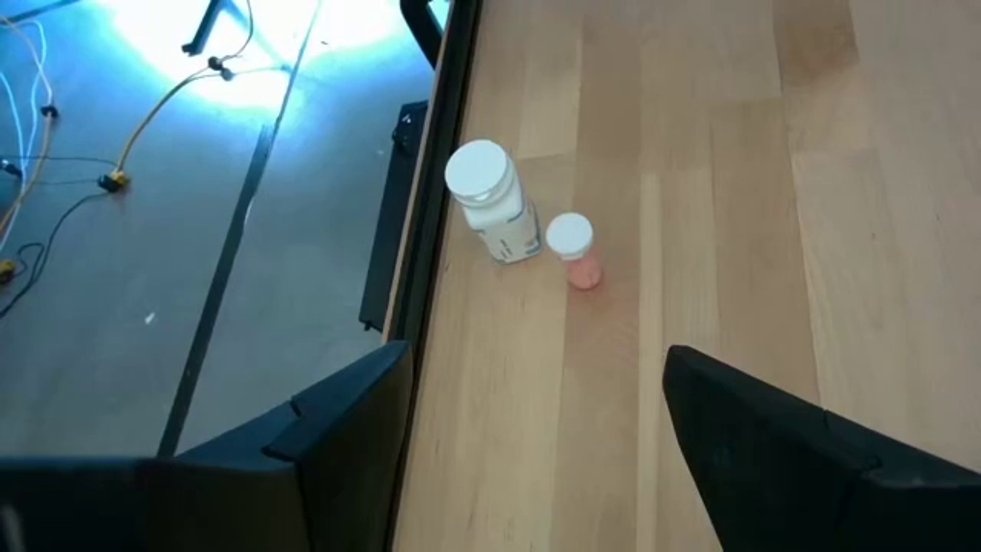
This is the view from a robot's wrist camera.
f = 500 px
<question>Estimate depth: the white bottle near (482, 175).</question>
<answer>290 mm</answer>
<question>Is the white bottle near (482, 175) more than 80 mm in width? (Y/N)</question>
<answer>N</answer>
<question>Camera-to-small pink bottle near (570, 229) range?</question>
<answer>281 mm</answer>
